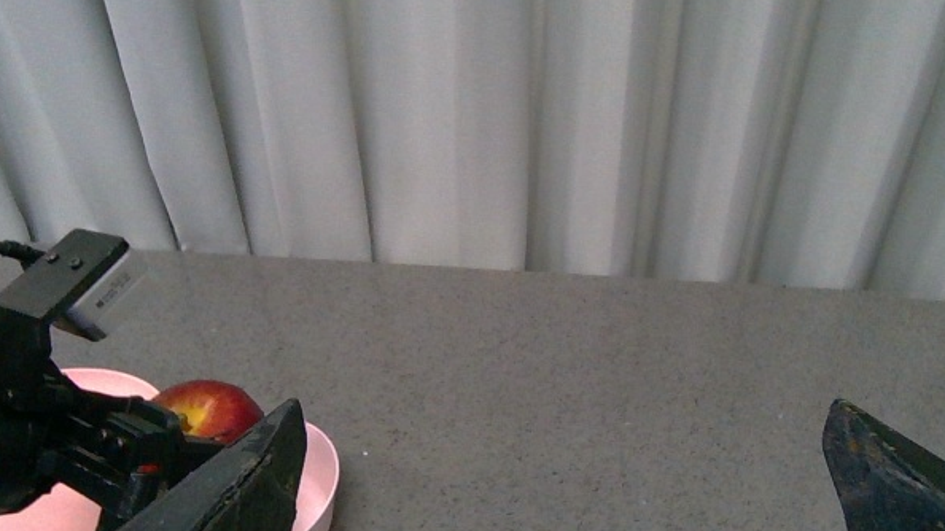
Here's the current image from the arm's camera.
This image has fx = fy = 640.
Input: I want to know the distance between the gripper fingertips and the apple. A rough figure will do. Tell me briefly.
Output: About 32 cm.
